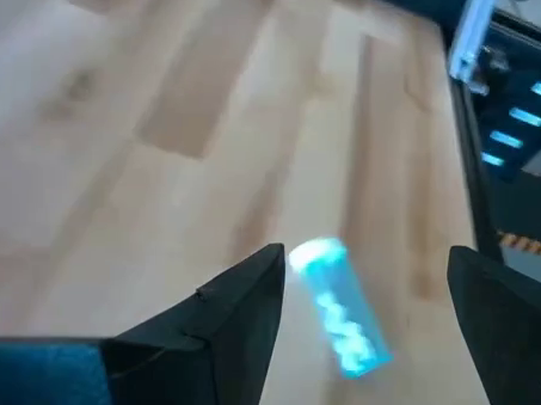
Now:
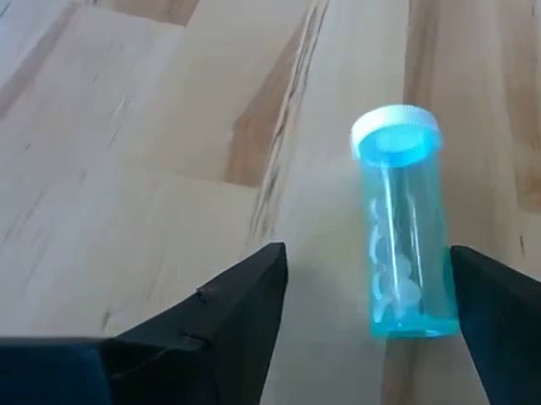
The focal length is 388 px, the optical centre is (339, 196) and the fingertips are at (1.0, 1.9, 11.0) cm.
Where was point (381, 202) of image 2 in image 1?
[326, 291]
